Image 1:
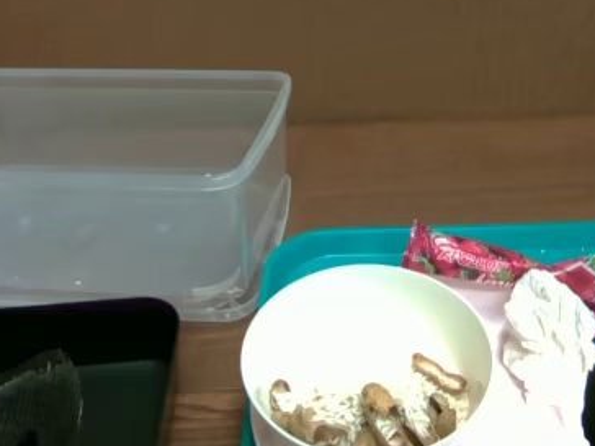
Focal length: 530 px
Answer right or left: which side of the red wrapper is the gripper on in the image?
left
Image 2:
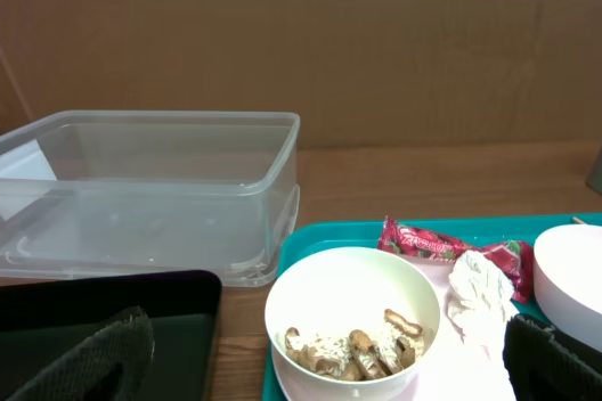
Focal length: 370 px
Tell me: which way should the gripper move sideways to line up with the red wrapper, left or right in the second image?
right
